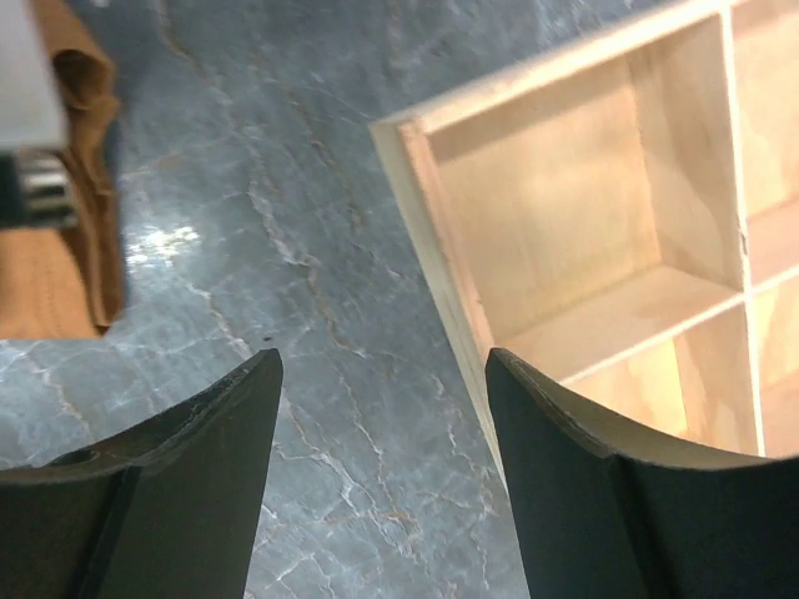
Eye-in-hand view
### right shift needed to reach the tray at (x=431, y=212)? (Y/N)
Y.

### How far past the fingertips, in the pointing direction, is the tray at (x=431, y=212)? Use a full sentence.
The forward offset of the tray at (x=431, y=212) from the gripper's fingertips along the gripper's pointing direction is 0.038 m.

